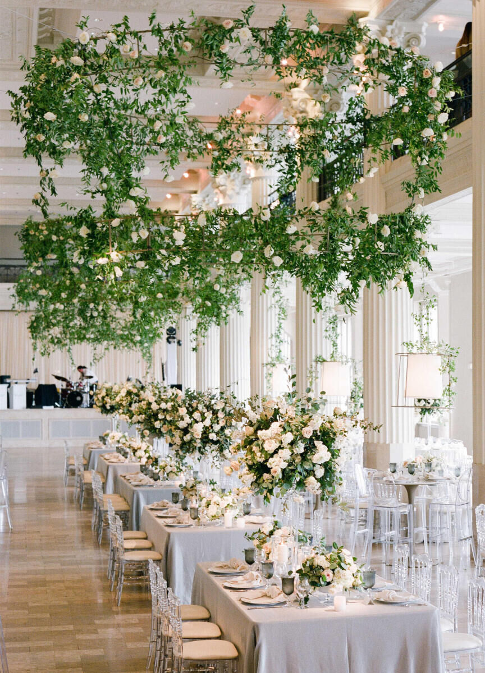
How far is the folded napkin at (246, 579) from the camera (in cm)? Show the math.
Endpoints: (224, 582), (263, 582)
Physical span ≈ 23.6 cm
Span in the image = 263 - 224 = 39 px
Focal length ≈ 830 px
Distance from the camera = focal length * physical span / span in the image = 830 * 23.6 / 39 = 502.3 cm
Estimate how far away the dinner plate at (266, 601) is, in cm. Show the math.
Endpoints: (241, 603), (287, 600)
Physical span ≈ 25.3 cm
Span in the image = sqrt((287 - 241)^2 + (603 - 600)^2) = 46 px
Distance from the camera = focal length * physical span / span in the image = 830 * 25.3 / 46 = 456.5 cm
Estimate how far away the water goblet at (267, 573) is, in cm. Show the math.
Endpoints: (266, 560), (268, 586)
Physical span ≈ 15.4 cm
Span in the image = sqrt((268 - 266)^2 + (586 - 560)^2) = 26 px
Distance from the camera = focal length * physical span / span in the image = 830 * 15.4 / 26 = 491.6 cm
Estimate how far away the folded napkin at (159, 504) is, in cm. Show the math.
Endpoints: (147, 506), (172, 503)
Physical span ≈ 24.1 cm
Span in the image = sqrt((172 - 147)^2 + (506 - 503)^2) = 25 px
Distance from the camera = focal length * physical span / span in the image = 830 * 24.1 / 25 = 800.1 cm
